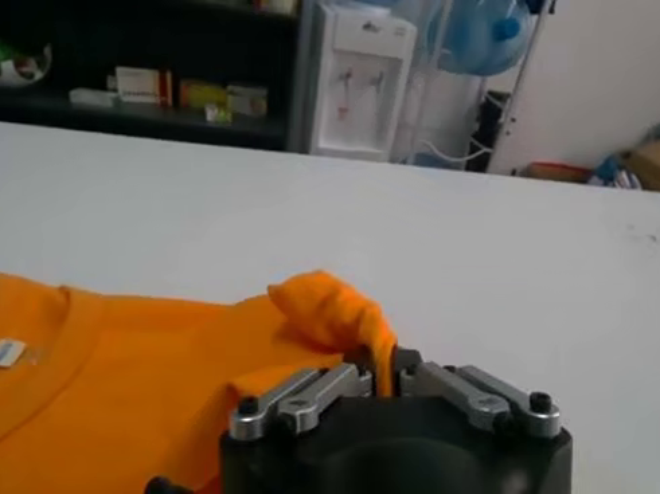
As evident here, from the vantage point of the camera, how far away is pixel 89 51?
159.7cm

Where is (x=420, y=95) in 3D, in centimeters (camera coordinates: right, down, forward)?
(37.7, -62.9, 183.6)

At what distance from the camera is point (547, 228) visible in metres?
0.520

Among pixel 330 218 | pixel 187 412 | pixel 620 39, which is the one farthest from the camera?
pixel 620 39

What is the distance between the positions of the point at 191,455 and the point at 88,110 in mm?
1528

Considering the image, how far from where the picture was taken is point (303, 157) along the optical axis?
0.584 meters

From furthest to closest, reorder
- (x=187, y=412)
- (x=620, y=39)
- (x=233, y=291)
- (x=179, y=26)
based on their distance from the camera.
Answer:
(x=620, y=39)
(x=179, y=26)
(x=233, y=291)
(x=187, y=412)

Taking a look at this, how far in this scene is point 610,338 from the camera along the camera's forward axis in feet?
1.200

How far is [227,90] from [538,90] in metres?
1.326

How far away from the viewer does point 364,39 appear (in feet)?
4.420

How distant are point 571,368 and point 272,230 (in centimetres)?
28.5

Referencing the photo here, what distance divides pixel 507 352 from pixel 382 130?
51.87 inches

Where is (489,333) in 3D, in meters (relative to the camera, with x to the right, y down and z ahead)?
(0.130, 0.070, 0.351)

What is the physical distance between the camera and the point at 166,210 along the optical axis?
434 millimetres

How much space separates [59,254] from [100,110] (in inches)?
52.34

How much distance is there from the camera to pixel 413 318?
1.161ft

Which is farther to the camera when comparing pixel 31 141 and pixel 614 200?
pixel 614 200

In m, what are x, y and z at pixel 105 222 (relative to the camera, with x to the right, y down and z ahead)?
(-0.198, -0.022, 0.404)

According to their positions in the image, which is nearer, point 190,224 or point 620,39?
point 190,224

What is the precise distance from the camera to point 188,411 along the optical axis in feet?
0.858

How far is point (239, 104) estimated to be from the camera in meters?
1.655

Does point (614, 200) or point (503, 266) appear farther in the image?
point (614, 200)

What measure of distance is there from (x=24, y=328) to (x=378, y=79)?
135.5cm
